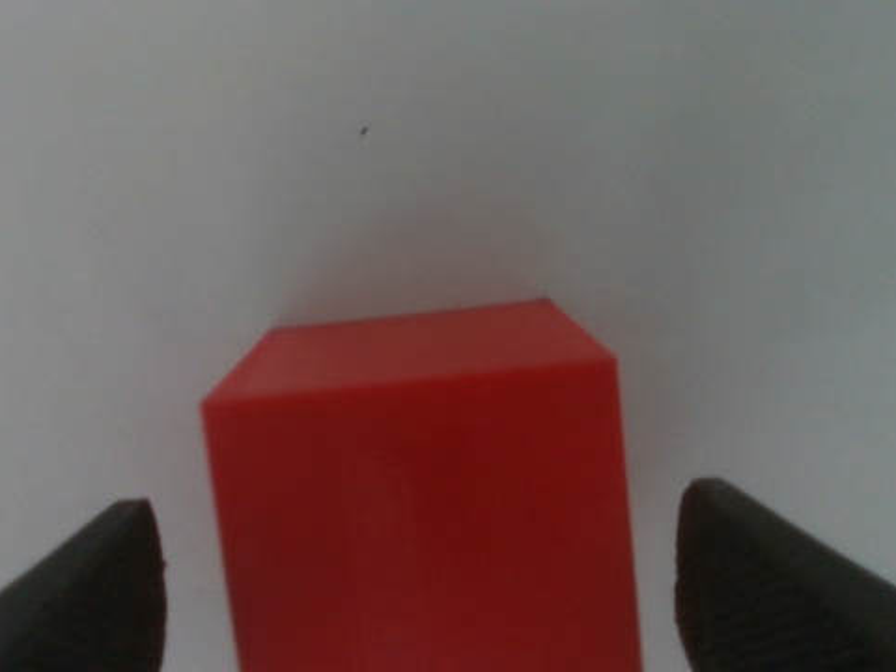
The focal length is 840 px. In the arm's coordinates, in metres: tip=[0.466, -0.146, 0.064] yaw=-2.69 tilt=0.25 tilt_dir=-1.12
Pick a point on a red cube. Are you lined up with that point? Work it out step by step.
Red cube: pixel (420, 493)
Going straight down, the gripper lands at: (437, 543)
Error right in the picture: about -0.001 m
Error up in the picture: about 0.011 m
Picture right, in the arm's axes = (cos(yaw), sin(yaw)) = (cos(-2.69), sin(-2.69)) = (-0.900, -0.436)
Picture up, in the arm's axes = (-sin(yaw), cos(yaw)) = (0.436, -0.900)
Move = error right * picture right + error up * picture up = -0.001 * (-0.900, -0.436) + 0.011 * (0.436, -0.900) = (0.006, -0.009) m
Target = tip + move = (0.466, -0.146) + (0.006, -0.009) = (0.472, -0.155) m
Distance to move = sqrt(0.006^2 + (-0.009)^2) = 0.011 m
Lined up (within 0.02 m)? 0.011 < 0.02, so yes
